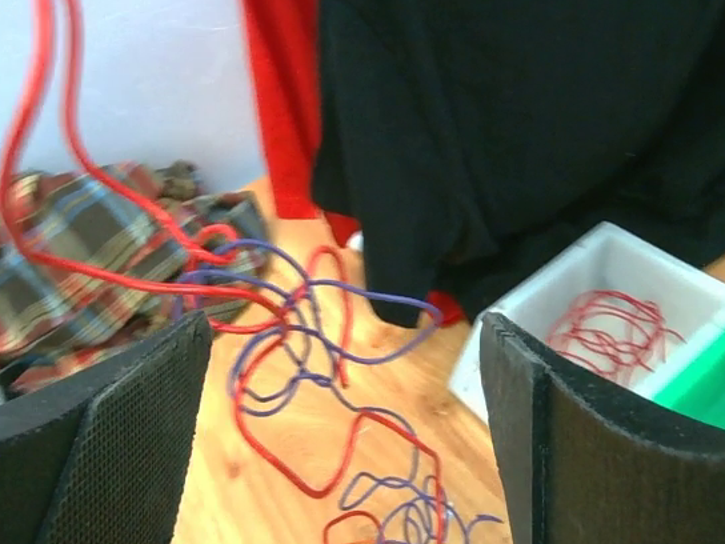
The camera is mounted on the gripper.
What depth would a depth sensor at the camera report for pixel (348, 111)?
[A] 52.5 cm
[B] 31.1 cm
B
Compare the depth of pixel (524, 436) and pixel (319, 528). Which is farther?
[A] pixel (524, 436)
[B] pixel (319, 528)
B
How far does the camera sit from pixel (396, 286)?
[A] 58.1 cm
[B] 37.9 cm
B
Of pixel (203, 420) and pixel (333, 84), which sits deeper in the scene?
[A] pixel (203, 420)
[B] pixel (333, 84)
A
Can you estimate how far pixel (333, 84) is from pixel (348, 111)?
1.9 cm
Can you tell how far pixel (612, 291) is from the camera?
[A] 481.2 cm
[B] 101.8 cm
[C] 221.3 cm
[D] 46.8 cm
D
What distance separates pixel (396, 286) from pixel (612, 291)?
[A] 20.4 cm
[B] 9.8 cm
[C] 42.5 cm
A
